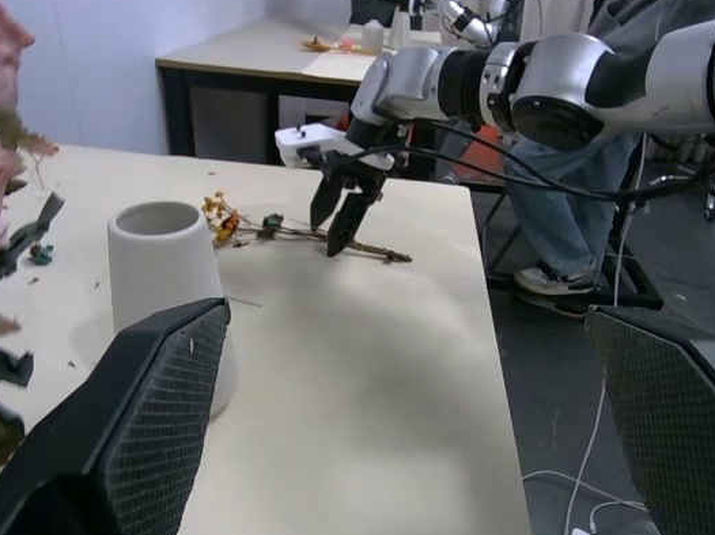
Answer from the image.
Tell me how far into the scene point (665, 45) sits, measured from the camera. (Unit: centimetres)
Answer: around 34 centimeters
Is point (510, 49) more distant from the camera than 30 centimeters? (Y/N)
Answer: Y
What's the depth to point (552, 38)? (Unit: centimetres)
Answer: around 39 centimeters
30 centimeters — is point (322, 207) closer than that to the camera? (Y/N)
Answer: N
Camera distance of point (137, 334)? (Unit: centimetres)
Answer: around 8 centimeters
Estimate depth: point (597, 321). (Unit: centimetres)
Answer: around 10 centimeters
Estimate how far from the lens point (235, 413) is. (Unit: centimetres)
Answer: around 37 centimeters
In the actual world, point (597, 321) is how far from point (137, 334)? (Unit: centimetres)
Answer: around 8 centimeters
